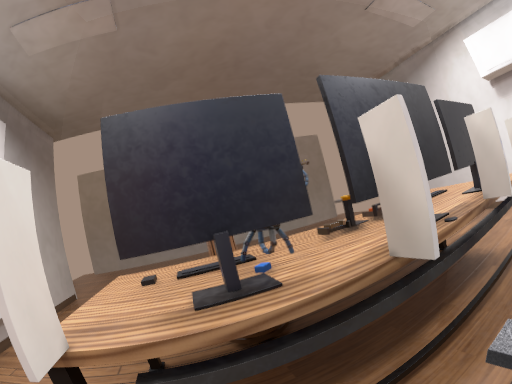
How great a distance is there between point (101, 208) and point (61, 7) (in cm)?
698.4

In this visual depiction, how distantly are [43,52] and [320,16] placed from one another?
3.621 m

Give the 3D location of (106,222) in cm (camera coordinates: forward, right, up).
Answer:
(722.3, -491.2, -100.2)

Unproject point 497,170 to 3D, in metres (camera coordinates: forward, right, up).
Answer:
(0.941, 1.351, 0.120)

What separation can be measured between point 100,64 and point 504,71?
19.869ft

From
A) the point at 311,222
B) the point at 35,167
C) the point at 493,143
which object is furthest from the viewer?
the point at 311,222

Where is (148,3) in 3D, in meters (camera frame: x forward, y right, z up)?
(1.969, -1.139, 1.998)

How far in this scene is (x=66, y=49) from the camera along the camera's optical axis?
2.085 meters

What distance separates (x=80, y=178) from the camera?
23.333ft

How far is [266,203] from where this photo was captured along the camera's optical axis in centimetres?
90.0

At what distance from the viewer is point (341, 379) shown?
104.3 cm

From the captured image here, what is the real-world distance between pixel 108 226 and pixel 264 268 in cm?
792.8

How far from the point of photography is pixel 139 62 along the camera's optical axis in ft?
9.665

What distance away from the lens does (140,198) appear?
0.779 m

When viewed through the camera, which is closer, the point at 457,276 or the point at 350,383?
the point at 350,383

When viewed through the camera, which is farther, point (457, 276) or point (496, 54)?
point (496, 54)

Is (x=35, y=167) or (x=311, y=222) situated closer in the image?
(x=35, y=167)

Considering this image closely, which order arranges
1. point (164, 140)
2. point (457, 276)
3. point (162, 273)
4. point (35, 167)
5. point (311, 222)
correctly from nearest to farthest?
point (164, 140)
point (162, 273)
point (457, 276)
point (35, 167)
point (311, 222)

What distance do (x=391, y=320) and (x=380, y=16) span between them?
389.8 centimetres

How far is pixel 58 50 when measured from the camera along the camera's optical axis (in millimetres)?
2028

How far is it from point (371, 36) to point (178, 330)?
15.074 ft

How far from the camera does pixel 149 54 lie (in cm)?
285.2

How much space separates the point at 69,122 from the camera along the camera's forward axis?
3745 mm
